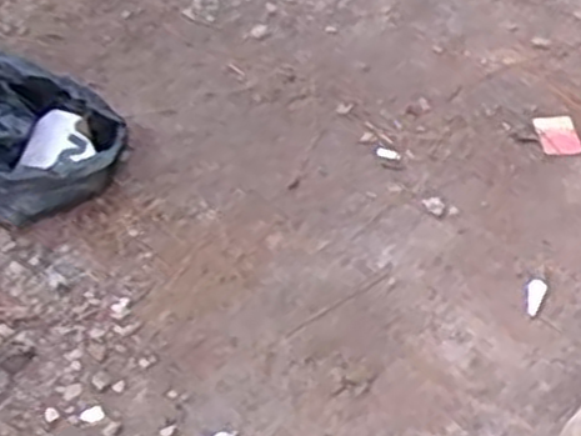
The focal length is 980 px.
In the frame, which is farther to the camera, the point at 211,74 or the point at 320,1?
the point at 320,1

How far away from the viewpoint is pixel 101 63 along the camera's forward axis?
3.754 ft

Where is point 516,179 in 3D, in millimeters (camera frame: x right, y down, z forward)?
(241, -41, 1021)

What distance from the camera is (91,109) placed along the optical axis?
3.298 feet

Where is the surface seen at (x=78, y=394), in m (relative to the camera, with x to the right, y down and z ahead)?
(-0.181, 0.151, 0.859)

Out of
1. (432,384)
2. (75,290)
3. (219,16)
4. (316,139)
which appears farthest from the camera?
(219,16)

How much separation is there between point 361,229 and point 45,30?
0.489m

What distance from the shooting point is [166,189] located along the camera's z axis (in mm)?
1011

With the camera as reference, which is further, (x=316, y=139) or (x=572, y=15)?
(x=572, y=15)

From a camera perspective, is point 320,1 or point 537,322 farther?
point 320,1

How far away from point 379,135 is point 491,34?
9.62 inches

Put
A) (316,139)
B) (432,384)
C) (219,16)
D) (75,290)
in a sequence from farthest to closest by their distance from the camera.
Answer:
(219,16), (316,139), (75,290), (432,384)

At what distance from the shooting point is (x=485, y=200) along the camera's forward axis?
99.6 centimetres

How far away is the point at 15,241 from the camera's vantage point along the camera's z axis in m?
0.975

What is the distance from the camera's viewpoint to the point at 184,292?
0.921 meters

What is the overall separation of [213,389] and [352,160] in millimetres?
308

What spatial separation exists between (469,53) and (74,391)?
61.3 centimetres

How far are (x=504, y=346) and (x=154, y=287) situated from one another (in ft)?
1.078

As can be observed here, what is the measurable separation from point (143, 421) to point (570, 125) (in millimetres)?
569

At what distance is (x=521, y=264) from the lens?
0.938 m

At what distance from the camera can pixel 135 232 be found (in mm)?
976

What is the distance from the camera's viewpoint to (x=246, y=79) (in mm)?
1125

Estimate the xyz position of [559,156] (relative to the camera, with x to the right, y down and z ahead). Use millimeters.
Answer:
(295, -67, 1050)
